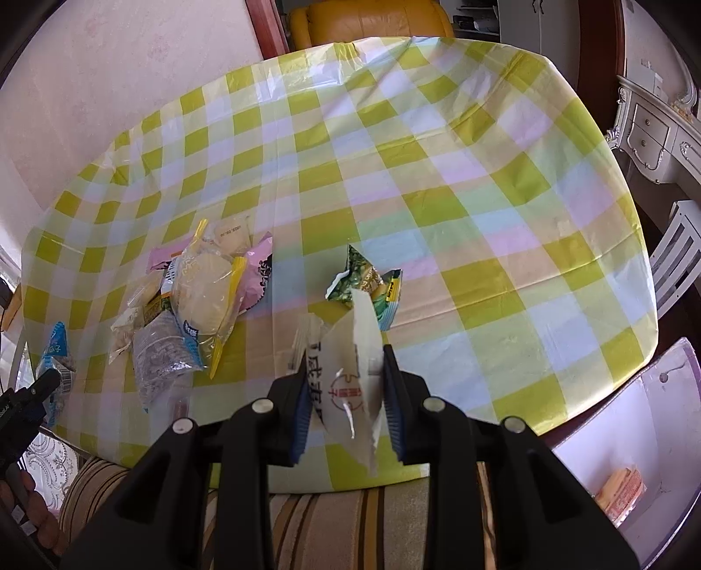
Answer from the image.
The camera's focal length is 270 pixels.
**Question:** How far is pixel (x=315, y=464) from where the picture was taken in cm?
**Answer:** approximately 15.0 cm

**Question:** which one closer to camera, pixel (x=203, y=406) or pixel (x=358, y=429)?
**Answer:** pixel (x=358, y=429)

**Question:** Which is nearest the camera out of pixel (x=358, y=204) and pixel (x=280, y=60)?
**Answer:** pixel (x=358, y=204)

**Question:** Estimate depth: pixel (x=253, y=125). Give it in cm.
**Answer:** approximately 41.8 cm

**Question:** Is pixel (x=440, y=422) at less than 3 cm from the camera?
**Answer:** no

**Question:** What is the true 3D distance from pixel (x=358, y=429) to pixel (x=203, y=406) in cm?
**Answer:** approximately 16.3 cm

